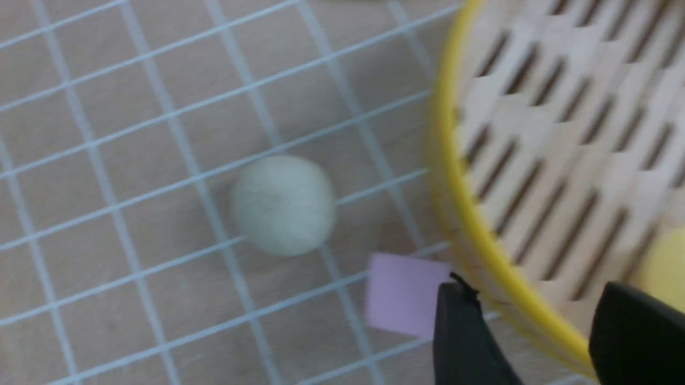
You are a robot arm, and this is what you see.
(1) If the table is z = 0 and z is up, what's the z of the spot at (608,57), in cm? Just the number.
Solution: 2.8
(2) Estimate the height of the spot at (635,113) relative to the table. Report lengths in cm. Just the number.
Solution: 2.7
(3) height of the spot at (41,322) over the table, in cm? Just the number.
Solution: 0.0
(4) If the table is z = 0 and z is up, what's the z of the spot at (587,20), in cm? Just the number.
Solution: 2.4
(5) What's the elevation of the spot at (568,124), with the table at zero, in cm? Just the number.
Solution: 3.0
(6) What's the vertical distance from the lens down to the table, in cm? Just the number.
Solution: 24.2
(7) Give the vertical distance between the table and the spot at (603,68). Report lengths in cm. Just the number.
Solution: 2.8
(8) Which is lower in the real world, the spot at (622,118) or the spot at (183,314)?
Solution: spot at (183,314)
